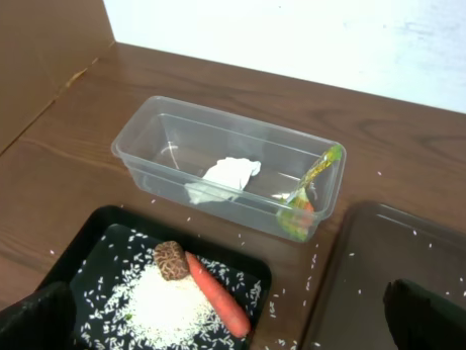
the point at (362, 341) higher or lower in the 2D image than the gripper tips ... Lower.
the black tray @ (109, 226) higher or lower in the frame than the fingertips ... Higher.
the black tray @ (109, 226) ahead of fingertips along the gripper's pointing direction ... 34.3 cm.
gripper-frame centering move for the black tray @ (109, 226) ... Left by 18.5 cm / down by 20.6 cm.
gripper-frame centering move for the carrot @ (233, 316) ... Right by 0.1 cm / down by 24.7 cm.
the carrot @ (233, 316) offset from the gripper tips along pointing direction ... 21.2 cm.
